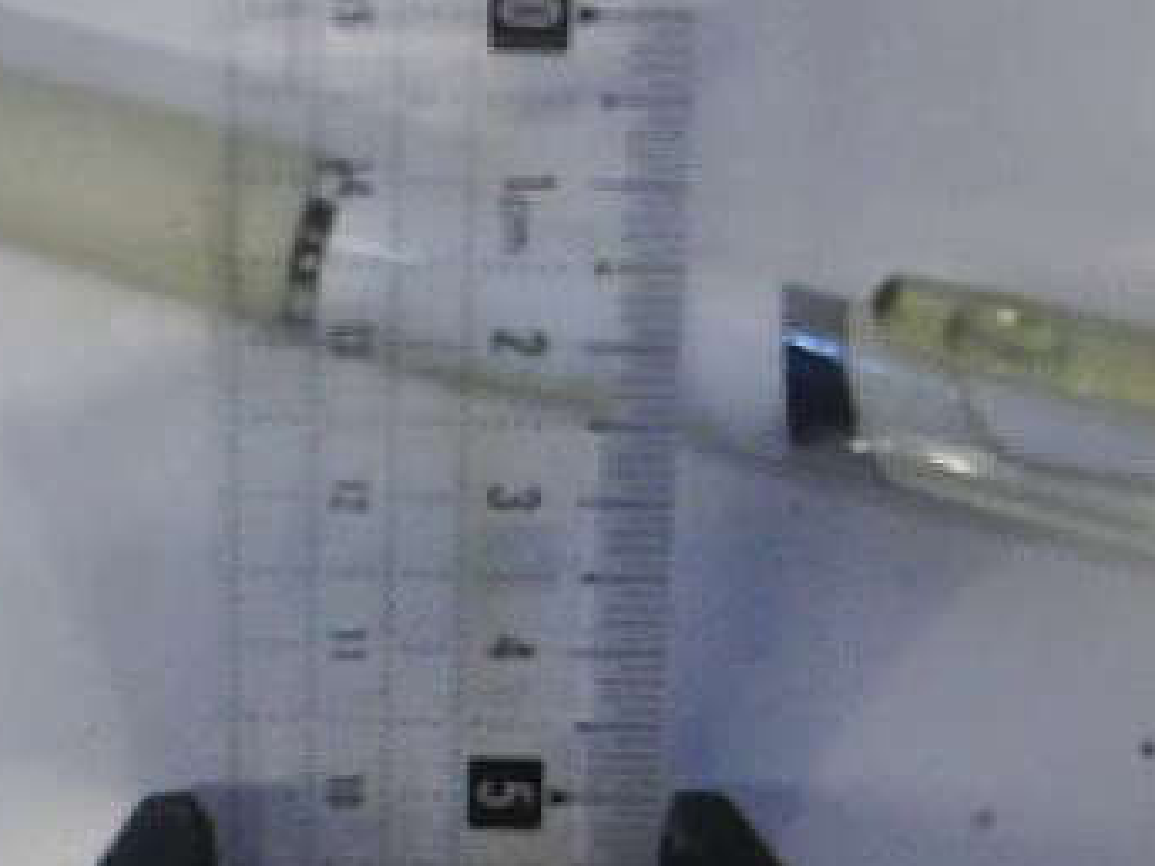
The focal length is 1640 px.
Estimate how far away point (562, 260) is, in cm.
10.1
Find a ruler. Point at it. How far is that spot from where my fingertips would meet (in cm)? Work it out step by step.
Where the fingertips would meet: at (424, 841), depth ≈ 12.1 cm
Ruler: at (468, 25), depth ≈ 9.9 cm
Forward = object depth - fingertip depth = 9.9 - 12.1 = -2.2 cm
Right of the fingertips ≈ 0.3 cm
Down from the fingertips ≈ -5.4 cm
Total distance = √(forward² + right² + down²) = √((-2.2)² + 0.3² + (-5.4)²) = 5.8 cm
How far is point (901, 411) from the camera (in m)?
0.108
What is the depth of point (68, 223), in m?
0.108
